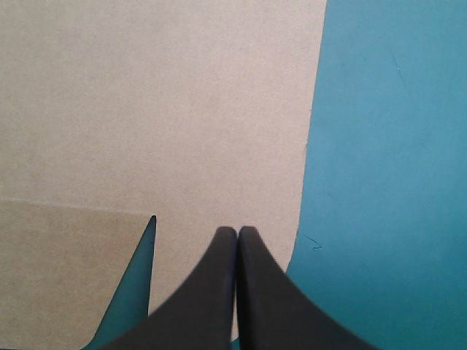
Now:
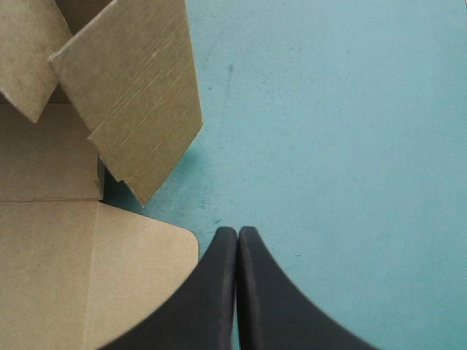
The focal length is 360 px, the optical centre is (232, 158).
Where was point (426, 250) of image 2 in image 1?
[464, 168]
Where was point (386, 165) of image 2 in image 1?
[438, 46]
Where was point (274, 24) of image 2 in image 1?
out of view
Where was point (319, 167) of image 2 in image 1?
[343, 39]
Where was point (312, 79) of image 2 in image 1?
out of view
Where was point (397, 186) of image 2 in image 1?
[446, 77]
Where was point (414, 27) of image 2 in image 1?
out of view
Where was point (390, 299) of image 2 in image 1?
[406, 227]
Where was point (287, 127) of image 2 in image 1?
out of view
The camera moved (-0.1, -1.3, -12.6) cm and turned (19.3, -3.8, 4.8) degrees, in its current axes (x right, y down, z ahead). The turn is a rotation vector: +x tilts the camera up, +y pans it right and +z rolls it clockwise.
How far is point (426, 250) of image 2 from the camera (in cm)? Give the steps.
Same point in image 1: (464, 168)
Lens distortion: small
With the camera's turn undone = (464, 168) rotated by (-19.3, 3.8, -4.8) degrees = (521, 275)
Parallax in x = 521 - 426 = 95 px
Pixels from centre = 521 - 232 = 289 px
Depth = (focal length * move right - pixels from centre * move ahead) / parallax = (360 * (-0.1) - 289 * (-12.6)) / 95 = (-36 - (-3641.4)) / 95 = 3605.4 / 95 = 38.0 cm
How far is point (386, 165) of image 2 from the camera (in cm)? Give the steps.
Same point in image 1: (438, 46)
Lens distortion: small
With the camera's turn undone = (438, 46) rotated by (-19.3, 3.8, -4.8) degrees = (454, 151)
Parallax in x = 454 - 386 = 68 px
Pixels from centre = 454 - 232 = 222 px
Depth = (focal length * move right - pixels from centre * move ahead) / parallax = (360 * (-0.1) - 222 * (-12.6)) / 68 = (-36 - (-2797.2)) / 68 = 2761.2 / 68 = 40.6 cm
